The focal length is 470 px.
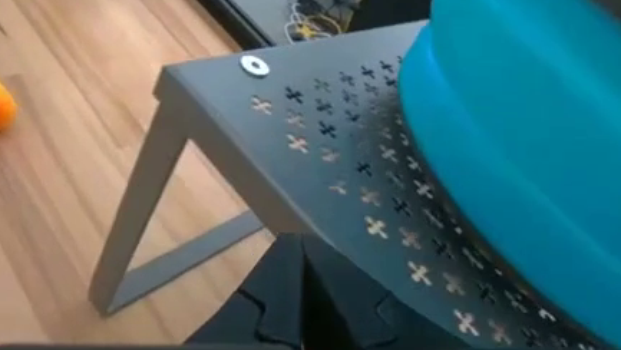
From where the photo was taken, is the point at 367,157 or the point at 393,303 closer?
the point at 393,303

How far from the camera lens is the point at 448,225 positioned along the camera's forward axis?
0.14 m

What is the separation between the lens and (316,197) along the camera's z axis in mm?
123

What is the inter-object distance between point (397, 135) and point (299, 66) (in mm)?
40

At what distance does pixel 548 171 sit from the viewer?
0.386 ft

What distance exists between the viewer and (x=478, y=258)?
0.14m

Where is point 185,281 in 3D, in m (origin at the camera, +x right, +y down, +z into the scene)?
(-0.071, 0.060, 0.260)

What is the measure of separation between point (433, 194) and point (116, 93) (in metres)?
0.26

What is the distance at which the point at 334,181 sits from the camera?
130 mm

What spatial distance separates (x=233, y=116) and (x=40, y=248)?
0.541ft

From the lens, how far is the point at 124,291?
0.24 meters

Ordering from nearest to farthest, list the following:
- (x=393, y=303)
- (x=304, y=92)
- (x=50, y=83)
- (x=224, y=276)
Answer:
1. (x=393, y=303)
2. (x=304, y=92)
3. (x=224, y=276)
4. (x=50, y=83)

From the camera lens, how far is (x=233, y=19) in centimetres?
44.9

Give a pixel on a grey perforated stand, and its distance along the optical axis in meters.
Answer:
(280, 157), 0.127 meters

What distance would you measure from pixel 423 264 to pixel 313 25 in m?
2.42

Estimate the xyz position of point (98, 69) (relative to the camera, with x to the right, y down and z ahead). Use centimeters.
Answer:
(-15.7, -7.8, 33.4)

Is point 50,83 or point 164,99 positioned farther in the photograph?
point 50,83

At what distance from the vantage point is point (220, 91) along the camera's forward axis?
0.13 m
